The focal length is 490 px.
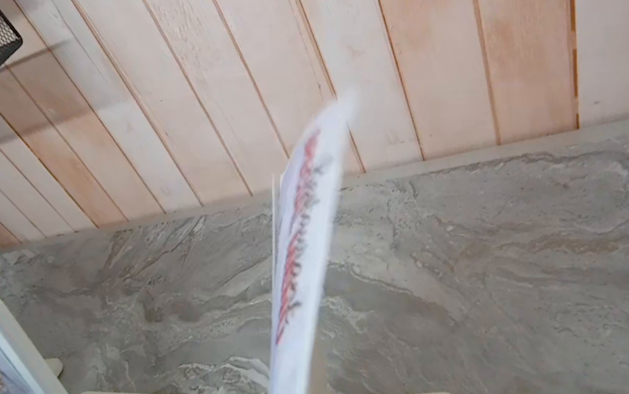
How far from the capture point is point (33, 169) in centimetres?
67.4

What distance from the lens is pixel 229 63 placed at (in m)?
0.506

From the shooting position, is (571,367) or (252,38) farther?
(252,38)

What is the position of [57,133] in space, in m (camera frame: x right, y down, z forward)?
(-0.342, -0.077, 0.619)

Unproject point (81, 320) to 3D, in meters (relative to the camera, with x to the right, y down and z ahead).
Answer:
(-0.287, 0.141, 0.559)

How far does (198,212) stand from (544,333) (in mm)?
410

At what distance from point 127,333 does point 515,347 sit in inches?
15.12

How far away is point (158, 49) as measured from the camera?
0.511 m

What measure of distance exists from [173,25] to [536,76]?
340 millimetres

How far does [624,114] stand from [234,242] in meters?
0.382

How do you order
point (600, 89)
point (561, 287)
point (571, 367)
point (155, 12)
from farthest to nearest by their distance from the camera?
point (155, 12) → point (600, 89) → point (561, 287) → point (571, 367)

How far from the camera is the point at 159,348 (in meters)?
0.475

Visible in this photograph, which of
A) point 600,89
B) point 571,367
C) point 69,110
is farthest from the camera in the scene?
point 69,110

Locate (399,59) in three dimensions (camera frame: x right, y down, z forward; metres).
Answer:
(0.074, -0.116, 0.466)

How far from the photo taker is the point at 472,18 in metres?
0.431

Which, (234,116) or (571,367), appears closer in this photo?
(571,367)

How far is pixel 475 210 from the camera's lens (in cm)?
43.7

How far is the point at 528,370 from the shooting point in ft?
1.083

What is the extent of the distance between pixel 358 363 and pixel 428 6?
0.280m

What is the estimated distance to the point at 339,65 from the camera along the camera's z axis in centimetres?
48.3

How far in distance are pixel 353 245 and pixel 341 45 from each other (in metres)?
0.174

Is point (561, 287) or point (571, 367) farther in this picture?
point (561, 287)

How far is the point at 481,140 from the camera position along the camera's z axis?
19.69 inches
